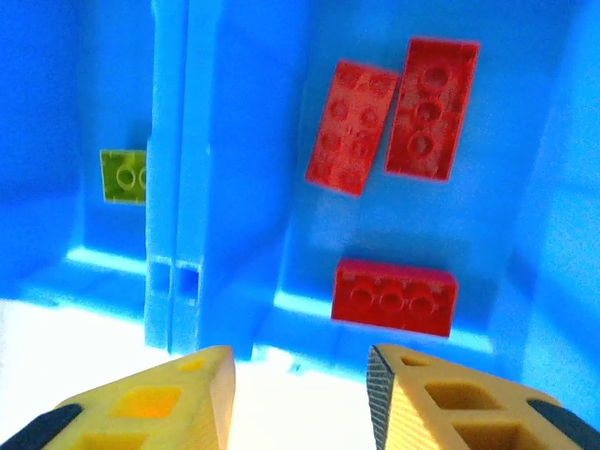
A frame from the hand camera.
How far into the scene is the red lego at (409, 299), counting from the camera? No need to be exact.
20 centimeters.
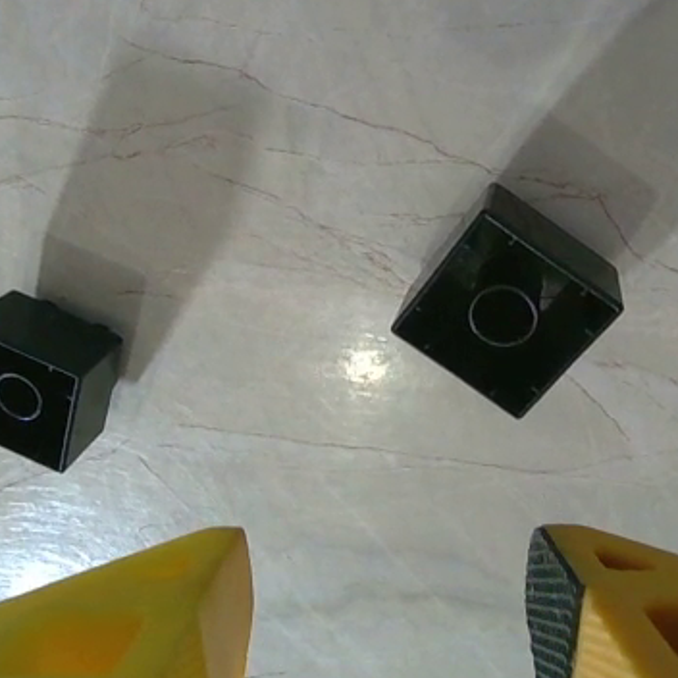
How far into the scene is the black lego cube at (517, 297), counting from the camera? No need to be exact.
14 centimeters.
